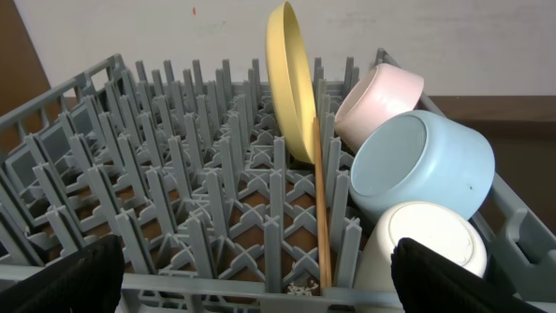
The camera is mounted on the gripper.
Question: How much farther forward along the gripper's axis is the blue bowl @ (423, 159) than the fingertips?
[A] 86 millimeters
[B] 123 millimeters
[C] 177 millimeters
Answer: [B]

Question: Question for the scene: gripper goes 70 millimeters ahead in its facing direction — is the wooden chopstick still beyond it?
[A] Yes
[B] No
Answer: [A]

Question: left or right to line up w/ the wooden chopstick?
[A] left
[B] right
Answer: [B]

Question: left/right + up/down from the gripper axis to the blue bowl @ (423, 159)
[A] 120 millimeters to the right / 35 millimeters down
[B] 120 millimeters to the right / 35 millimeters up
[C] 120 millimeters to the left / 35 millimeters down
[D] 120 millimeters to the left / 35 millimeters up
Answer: [A]

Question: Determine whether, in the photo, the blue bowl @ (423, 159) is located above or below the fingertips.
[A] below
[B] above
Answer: [B]

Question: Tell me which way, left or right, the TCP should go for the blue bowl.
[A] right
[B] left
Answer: [A]

